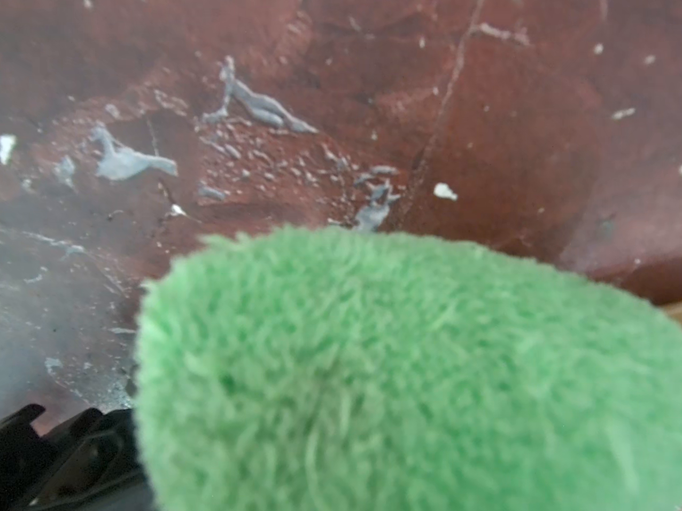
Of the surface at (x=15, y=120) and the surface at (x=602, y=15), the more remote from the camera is the surface at (x=15, y=120).
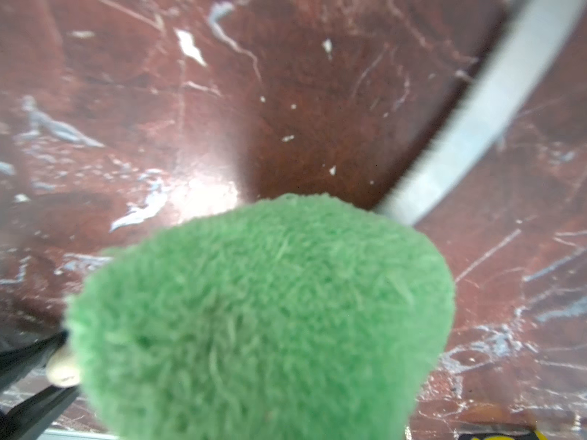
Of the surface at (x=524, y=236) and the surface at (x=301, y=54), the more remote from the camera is the surface at (x=524, y=236).
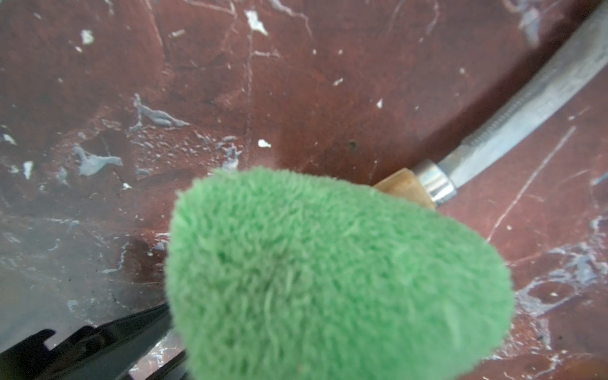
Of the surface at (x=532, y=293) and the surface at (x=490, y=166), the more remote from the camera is the surface at (x=532, y=293).
